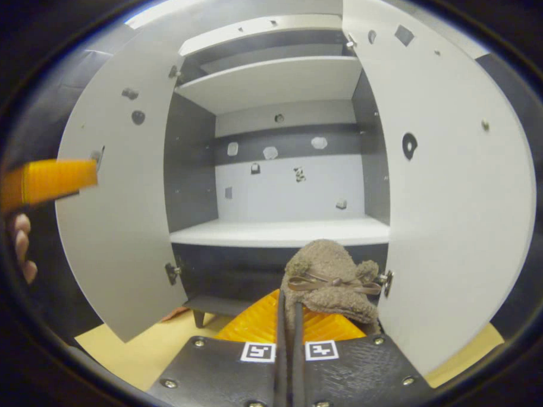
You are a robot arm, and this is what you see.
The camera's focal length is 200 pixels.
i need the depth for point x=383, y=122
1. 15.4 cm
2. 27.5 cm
2
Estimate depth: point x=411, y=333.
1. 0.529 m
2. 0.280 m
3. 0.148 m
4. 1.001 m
3
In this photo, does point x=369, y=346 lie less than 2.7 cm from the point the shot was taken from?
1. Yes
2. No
2
